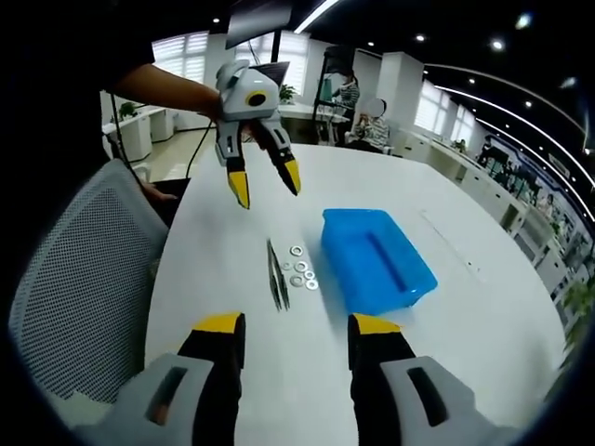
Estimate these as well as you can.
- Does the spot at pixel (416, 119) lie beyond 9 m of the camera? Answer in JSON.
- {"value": false}
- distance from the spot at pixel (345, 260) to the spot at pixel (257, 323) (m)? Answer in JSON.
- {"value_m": 0.129}
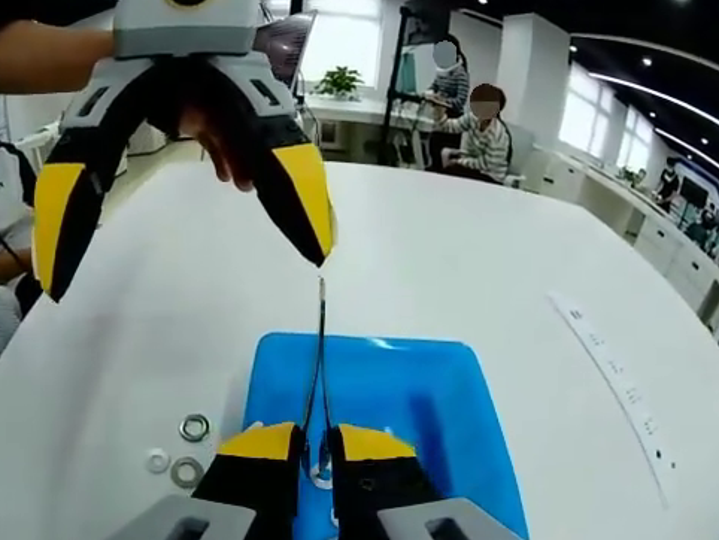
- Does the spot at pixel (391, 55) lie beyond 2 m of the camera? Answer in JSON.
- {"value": true}
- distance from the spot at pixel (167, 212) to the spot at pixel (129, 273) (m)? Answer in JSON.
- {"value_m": 0.147}
